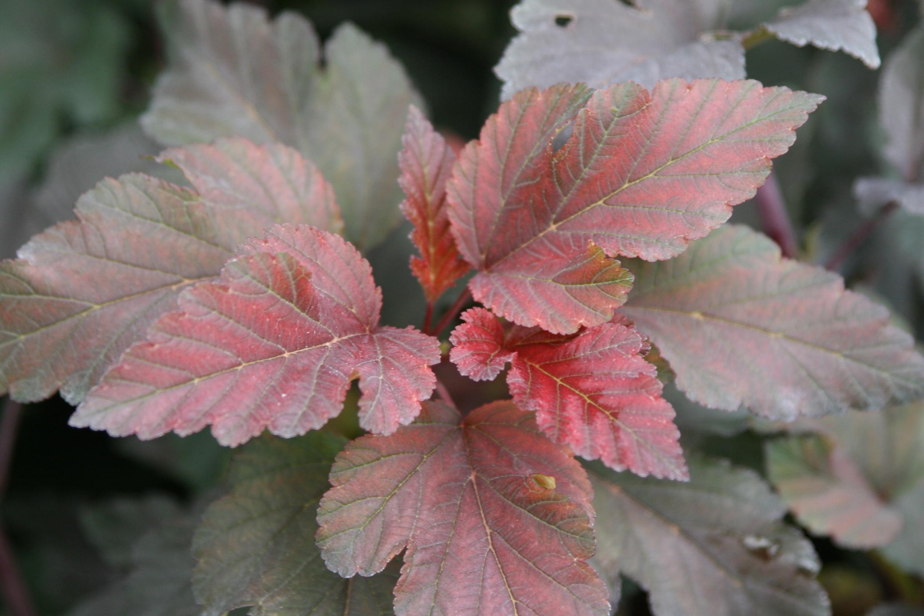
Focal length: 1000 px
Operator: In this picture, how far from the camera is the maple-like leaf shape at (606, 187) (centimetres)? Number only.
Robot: 16.5
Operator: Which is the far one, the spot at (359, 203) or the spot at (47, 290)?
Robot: spot at (359, 203)
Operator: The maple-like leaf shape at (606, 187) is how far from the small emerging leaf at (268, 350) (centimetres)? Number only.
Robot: 6.1
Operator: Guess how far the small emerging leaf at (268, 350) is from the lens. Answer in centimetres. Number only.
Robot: 15.0
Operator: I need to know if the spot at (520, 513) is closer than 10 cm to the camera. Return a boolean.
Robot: false
